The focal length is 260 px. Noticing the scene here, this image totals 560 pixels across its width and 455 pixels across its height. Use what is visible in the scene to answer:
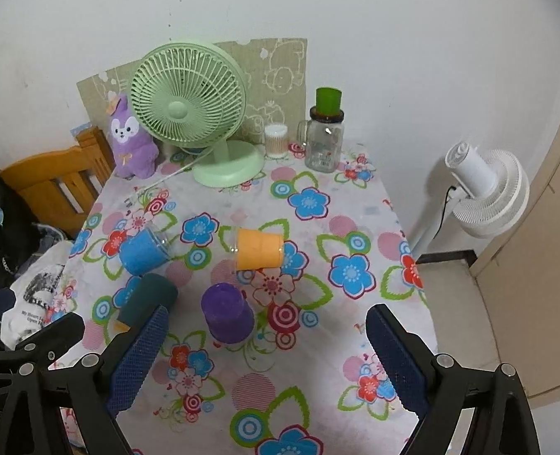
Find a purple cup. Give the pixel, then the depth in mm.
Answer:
[227,314], 288 mm

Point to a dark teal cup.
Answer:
(147, 298)

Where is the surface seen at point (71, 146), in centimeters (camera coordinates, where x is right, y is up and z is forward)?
(-65.1, 26.6, 58.0)

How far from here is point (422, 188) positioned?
2.639ft

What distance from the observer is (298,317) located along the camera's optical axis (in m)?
0.36

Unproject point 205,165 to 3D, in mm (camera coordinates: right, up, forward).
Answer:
(-172, 145, 570)

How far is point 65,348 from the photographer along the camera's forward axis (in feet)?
0.30

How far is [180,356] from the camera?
318 mm

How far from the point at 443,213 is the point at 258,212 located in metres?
0.57

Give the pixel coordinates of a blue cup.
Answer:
(142, 251)

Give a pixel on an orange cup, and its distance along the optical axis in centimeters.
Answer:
[259,249], 37.4 centimeters

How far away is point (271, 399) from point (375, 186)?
0.47 meters

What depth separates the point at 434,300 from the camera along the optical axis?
1117 mm

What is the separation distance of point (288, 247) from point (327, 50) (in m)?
0.45

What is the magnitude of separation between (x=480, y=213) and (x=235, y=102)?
0.68m

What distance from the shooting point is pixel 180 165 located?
61.3 cm

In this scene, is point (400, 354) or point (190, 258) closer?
point (400, 354)

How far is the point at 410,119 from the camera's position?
0.61m

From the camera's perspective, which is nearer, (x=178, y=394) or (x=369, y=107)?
(x=178, y=394)

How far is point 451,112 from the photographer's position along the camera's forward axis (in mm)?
579

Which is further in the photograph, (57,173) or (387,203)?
(57,173)
